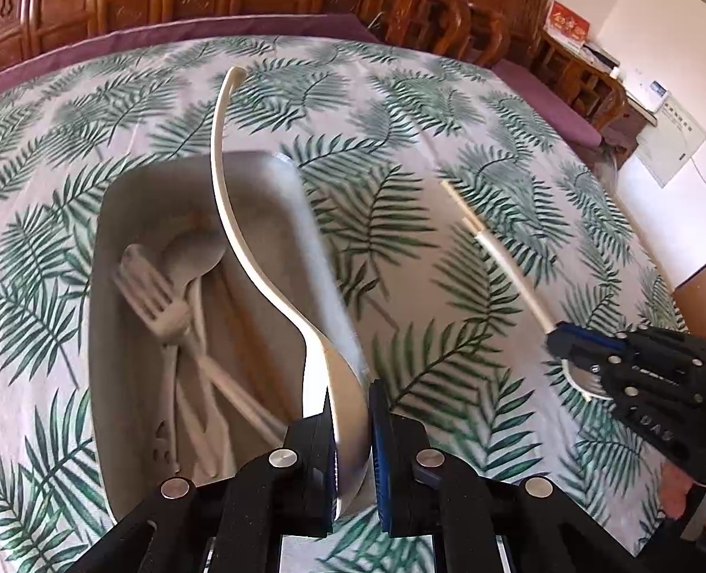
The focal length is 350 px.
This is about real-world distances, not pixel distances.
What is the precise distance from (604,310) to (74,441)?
1.486 feet

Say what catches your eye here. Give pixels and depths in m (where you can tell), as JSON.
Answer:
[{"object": "white fork", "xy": [152, 298], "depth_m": 0.177}, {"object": "grey utensil bin", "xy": [300, 212], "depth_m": 0.205}, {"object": "cream ladle spoon", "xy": [243, 235]}]

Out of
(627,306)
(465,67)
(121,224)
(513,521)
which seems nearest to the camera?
(513,521)

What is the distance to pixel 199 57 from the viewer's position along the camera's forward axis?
0.38 m

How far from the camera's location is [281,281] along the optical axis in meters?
0.22

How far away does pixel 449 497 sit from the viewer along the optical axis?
62 mm

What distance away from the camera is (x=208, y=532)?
6.1 centimetres

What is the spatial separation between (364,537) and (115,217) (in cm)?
23.1

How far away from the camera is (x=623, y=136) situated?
3.952 feet

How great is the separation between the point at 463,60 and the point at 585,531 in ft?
2.94

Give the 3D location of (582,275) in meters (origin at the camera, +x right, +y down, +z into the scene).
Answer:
(0.242, -0.015, 0.315)

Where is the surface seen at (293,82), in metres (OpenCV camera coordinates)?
(-0.073, -0.253, 0.377)

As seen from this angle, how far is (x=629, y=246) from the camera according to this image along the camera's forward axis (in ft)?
1.28

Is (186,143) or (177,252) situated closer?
(177,252)

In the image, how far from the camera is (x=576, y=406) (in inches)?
8.93

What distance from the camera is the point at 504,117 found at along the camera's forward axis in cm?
48.1

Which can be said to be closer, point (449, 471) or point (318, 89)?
point (449, 471)

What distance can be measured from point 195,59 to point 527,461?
22.80 inches
